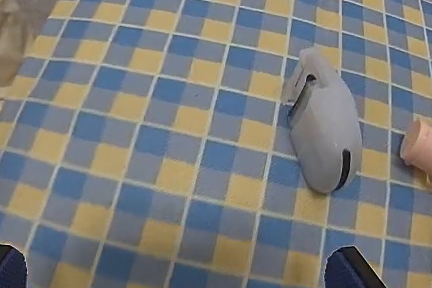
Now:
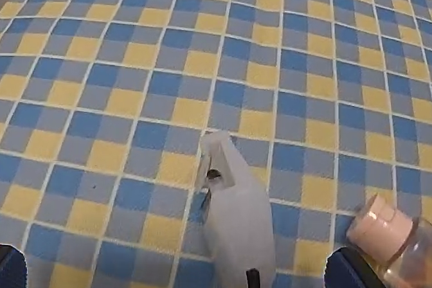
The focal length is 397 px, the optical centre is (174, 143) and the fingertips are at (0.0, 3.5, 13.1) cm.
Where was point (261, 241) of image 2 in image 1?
[351, 130]
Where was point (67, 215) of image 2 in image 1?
[173, 117]
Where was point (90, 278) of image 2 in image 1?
[196, 172]
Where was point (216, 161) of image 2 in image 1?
[310, 69]
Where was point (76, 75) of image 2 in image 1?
[171, 6]
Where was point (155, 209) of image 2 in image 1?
[250, 115]
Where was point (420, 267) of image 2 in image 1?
out of view
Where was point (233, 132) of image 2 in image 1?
[320, 50]
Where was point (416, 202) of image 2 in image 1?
out of view
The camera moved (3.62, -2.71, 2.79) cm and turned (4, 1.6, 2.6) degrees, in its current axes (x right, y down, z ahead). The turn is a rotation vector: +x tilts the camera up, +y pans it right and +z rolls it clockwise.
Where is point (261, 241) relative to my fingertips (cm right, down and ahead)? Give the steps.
Match in image 1: (351, 130)
Lens distortion: noticeable, but triangulation still works here
With the camera's turn undone = (351, 130) rotated by (-4, -1.6, -2.6) degrees = (338, 150)
Shift in y = 150 - 241 = -91 px
Pixels from centre = 150 - 143 = 7 px
Depth = (focal length * move down - pixels from centre * move ahead) / shift = (397 * (-2.71) - 7 * 2.79) / (-91) = (-1075.87 - 19.53) / (-91) = -1095.4 / (-91) = 12.0 cm
Right of the camera ≈ 2.8 cm
Down from the camera ≈ 3.1 cm
Offset = (right, down, depth) - fingertips = (2.8, 3.1, 12.0) - (0.0, 3.5, 13.1) = (2.8, -0.4, -1.1) cm
Between the fingers? maybe
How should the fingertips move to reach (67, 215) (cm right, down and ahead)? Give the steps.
Match in image 1: (173, 117)
Lens distortion: small
With the camera's turn undone = (173, 117) rotated by (-4, -1.6, -2.6) degrees = (161, 145)
Shift in x = 161 - 67 = 94 px
Pixels from centre = 161 - 174 = -13 px
Depth = (focal length * move right - pixels from centre * move ahead) / shift = (397 * 3.62 - (-13) * 2.79) / 94 = (1437.14 - (-36.27)) / 94 = 1473.41 / 94 = 15.7 cm
Right of the camera ≈ -4.4 cm
Down from the camera ≈ 2.9 cm
Offset = (right, down, depth) - fingertips = (-4.4, 2.9, 15.7) - (0.0, 3.5, 13.1) = (-4.4, -0.6, 2.6) cm
Between the fingers? no
